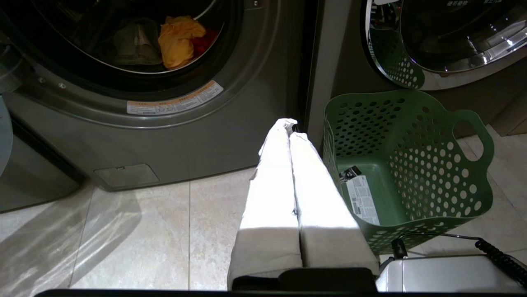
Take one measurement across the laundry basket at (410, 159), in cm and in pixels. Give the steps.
Real size ≈ 36.0 cm
Edges: (386, 92), (437, 231)
Size in the image = sqrt((437 - 386)^2 + (231 - 92)^2) = 148 px
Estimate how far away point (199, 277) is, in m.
0.750
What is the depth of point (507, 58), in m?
0.650
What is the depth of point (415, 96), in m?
0.708
